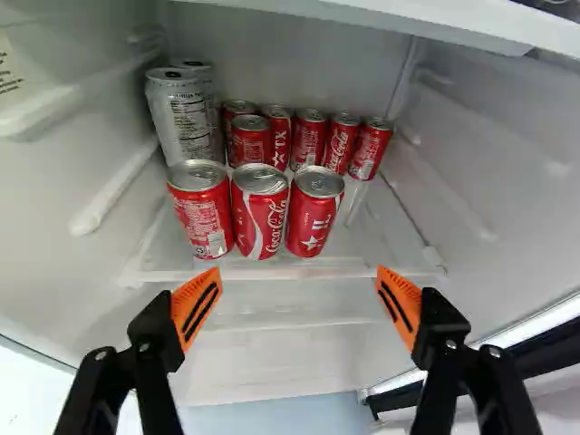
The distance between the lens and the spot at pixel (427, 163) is 12.8 in.
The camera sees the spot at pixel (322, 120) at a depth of 14.0 in.
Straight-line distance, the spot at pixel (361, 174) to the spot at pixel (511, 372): 14.3 in.
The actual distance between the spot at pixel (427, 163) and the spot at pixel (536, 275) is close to 7.6 in.
